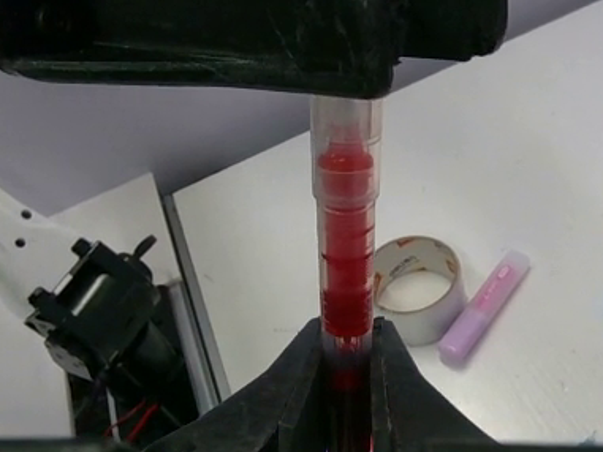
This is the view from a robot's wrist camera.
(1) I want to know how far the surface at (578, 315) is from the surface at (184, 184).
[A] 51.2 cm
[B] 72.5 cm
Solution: A
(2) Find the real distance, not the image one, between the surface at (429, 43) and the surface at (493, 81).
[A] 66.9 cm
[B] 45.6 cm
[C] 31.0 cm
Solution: A
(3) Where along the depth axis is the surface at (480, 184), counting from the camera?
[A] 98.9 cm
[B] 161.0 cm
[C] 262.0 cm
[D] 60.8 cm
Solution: D
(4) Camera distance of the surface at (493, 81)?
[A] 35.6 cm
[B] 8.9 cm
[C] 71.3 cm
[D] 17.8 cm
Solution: C
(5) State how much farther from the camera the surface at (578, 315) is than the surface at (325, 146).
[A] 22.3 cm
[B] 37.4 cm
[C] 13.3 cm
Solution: B
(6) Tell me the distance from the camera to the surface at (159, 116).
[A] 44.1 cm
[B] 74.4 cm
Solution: B
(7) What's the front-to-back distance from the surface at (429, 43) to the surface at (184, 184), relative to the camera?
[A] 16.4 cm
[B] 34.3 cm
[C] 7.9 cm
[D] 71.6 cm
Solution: D
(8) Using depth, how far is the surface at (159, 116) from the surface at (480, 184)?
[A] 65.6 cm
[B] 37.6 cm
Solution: B
